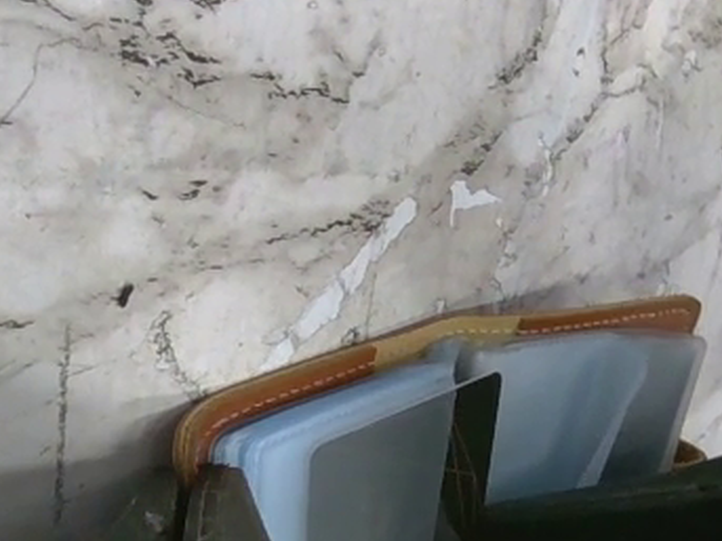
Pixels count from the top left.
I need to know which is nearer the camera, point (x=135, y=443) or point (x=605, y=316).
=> point (x=135, y=443)
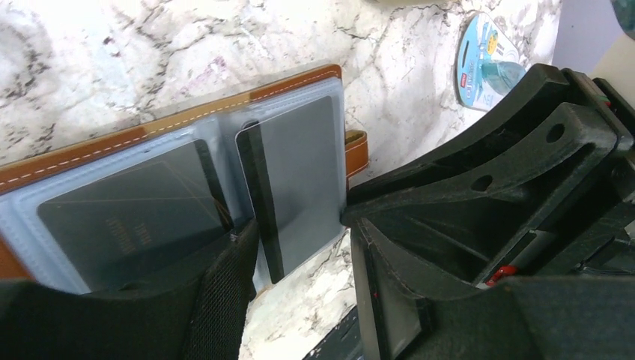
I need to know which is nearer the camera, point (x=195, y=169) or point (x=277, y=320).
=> point (x=195, y=169)
